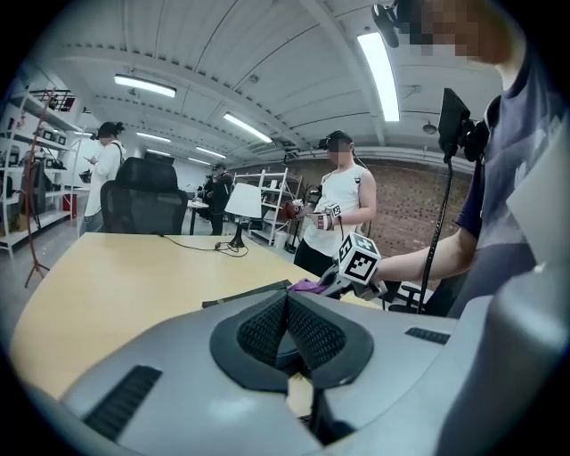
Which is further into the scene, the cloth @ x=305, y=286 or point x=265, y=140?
Point x=265, y=140.
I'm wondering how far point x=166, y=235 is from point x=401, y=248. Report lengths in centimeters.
321.2 cm.
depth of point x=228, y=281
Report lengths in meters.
0.423 m.
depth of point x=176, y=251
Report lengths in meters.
0.500 m.
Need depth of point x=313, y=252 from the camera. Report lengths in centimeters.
84.2 cm.
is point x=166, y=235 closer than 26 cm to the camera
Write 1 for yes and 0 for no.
0
